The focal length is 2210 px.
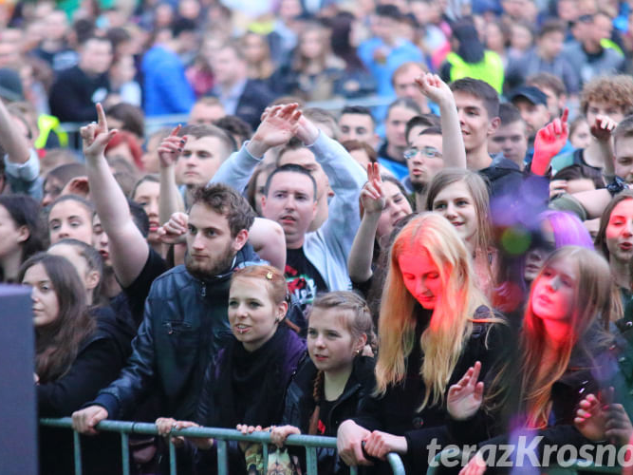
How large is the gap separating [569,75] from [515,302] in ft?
51.8

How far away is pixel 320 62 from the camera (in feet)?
85.0

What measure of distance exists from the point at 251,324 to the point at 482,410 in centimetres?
174

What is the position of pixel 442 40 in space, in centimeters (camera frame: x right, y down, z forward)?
(152, -238, 2670)

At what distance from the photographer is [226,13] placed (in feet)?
115

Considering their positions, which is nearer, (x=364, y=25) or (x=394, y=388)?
(x=394, y=388)

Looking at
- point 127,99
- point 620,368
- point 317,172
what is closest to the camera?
point 620,368

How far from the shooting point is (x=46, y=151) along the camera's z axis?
59.5ft

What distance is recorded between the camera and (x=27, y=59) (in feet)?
88.2

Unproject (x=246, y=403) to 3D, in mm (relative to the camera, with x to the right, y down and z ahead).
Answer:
(-312, 737, 9838)

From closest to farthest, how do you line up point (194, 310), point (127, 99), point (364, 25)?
point (194, 310) → point (127, 99) → point (364, 25)

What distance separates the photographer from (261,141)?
11572 millimetres

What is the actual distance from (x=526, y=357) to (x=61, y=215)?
16.2ft

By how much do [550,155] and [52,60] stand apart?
19.2 m

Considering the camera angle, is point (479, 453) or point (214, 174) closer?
point (479, 453)

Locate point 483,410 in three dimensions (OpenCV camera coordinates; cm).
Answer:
(62, 65, 825)

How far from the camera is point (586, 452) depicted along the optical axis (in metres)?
7.69

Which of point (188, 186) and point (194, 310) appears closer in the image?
point (194, 310)

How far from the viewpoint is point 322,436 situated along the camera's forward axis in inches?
344

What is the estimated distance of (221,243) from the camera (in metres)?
10.4

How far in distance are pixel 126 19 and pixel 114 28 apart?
8.28m

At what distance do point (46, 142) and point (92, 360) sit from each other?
30.5 ft

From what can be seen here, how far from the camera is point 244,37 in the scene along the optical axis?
93.4ft
